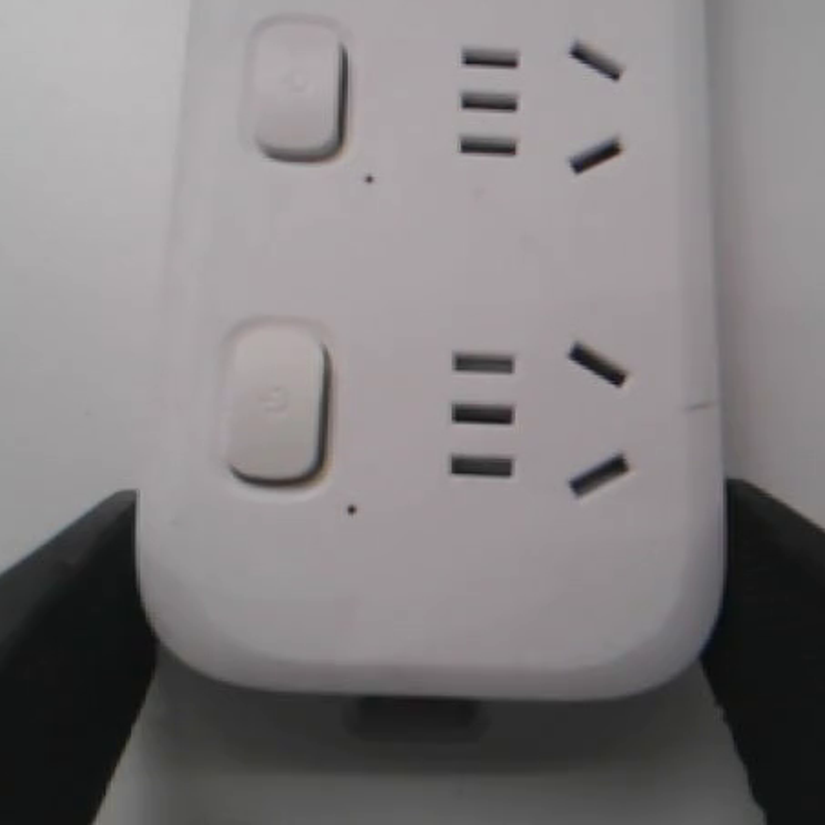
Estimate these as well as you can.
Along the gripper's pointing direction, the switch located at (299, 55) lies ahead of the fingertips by 0.8 inches.
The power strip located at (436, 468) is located 1.0 inches from the end effector's fingertips.
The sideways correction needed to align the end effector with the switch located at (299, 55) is 0.7 inches to the left.
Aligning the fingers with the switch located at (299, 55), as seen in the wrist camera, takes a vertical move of 2.6 inches up.
